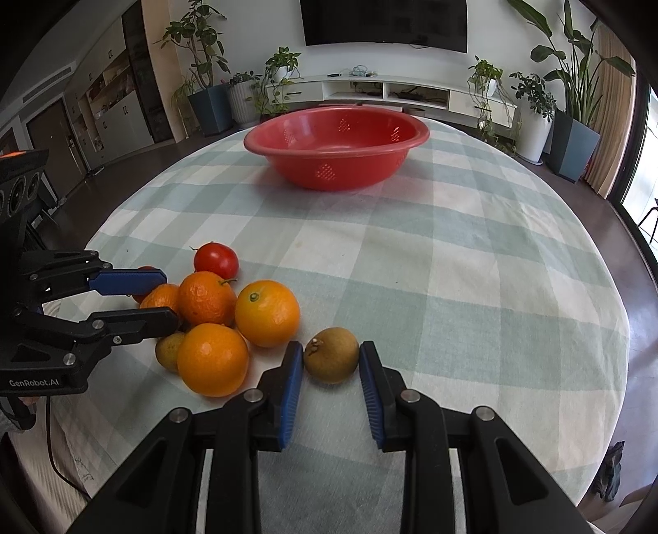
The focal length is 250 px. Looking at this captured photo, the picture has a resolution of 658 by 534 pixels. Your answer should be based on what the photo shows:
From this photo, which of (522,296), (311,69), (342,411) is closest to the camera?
(342,411)

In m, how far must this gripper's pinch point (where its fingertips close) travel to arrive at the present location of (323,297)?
0.042

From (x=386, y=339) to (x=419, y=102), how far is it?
2072 millimetres

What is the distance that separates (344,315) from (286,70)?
232.1 cm

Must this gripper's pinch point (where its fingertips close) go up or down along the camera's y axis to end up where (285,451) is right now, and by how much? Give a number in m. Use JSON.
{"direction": "down", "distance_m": 0.045}

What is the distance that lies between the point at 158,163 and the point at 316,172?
267.4cm

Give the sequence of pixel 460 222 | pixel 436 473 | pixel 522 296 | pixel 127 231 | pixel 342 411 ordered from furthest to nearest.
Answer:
pixel 127 231
pixel 460 222
pixel 522 296
pixel 342 411
pixel 436 473

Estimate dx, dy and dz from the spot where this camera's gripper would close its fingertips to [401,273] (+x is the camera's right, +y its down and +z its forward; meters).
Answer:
(0.048, -0.044, 0.037)

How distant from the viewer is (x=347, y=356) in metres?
0.111

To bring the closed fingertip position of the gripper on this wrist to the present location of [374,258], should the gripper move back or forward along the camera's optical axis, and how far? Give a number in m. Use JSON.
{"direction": "forward", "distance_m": 0.047}

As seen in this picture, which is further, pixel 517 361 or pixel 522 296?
pixel 522 296

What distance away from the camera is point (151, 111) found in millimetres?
1945

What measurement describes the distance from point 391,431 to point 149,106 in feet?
11.994

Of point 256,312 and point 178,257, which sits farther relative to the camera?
point 178,257

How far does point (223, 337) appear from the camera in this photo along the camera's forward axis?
11.3 centimetres

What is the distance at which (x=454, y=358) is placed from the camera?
0.126 metres

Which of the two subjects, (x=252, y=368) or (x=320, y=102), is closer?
(x=252, y=368)

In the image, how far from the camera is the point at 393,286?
6.32 inches

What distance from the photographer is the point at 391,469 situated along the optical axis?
0.306ft

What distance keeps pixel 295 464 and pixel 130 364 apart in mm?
135

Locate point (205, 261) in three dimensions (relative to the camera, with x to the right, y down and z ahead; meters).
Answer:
(-0.084, -0.016, 0.156)

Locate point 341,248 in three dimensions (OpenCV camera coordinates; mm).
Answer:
(9, -27, 186)

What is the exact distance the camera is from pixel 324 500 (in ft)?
0.280

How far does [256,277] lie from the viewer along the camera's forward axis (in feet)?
0.576

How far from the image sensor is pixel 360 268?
0.565ft

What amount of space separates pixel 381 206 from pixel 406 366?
5.65 inches

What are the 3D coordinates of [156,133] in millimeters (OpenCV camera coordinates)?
(-2216, -1947, 2220)
